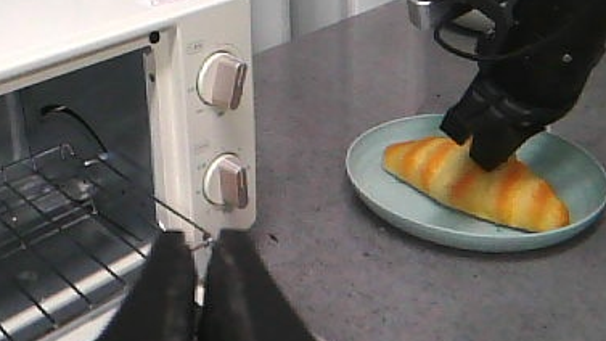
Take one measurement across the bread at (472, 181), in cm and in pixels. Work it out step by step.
Real span ~ 14.8 cm
Edges: (385, 154), (567, 211)
Apparent span = sqrt((567 - 385)**2 + (211 - 154)**2) = 191 px
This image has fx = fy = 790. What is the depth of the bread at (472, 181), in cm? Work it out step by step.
Depth = focal length * real span / apparent span = 790 * 14.8 / 191 = 61.2 cm
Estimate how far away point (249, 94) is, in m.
0.53
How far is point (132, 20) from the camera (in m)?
0.47
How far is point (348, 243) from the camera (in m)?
0.60
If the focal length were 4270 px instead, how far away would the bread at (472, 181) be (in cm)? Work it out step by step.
Depth = focal length * real span / apparent span = 4270 * 14.8 / 191 = 330.9 cm
